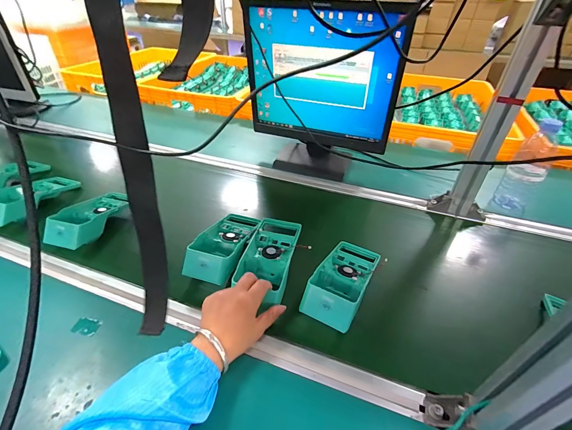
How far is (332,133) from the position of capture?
2.546 ft

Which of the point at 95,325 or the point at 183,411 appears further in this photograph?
the point at 95,325

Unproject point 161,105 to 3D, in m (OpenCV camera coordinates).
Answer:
(-0.513, -0.451, 1.218)

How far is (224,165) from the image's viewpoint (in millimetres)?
917

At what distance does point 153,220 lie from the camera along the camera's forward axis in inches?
10.40

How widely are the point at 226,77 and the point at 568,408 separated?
67.61 inches

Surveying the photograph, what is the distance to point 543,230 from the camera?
582mm

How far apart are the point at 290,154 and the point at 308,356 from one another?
59.0 centimetres

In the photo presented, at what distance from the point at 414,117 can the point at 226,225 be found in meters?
0.98

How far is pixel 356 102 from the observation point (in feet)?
2.30

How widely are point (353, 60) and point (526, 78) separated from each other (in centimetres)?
31.1

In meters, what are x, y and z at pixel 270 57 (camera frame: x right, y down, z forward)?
(-0.037, -0.377, 0.710)

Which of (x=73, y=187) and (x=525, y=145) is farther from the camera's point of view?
(x=73, y=187)

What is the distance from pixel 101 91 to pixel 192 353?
1.47 metres

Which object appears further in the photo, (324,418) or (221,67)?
(221,67)

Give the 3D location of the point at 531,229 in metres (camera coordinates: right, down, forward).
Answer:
(0.493, 0.030, 0.593)

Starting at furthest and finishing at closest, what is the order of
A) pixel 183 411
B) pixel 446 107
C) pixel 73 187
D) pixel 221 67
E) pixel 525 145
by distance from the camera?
pixel 221 67 → pixel 446 107 → pixel 73 187 → pixel 525 145 → pixel 183 411

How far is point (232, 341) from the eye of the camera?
0.39 meters

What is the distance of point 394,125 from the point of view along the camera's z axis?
0.97 metres

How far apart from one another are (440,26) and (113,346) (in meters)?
2.67

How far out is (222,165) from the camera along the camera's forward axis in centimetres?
91.4

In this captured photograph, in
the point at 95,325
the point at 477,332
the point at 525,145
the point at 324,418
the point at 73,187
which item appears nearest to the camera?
the point at 324,418

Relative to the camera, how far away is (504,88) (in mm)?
505
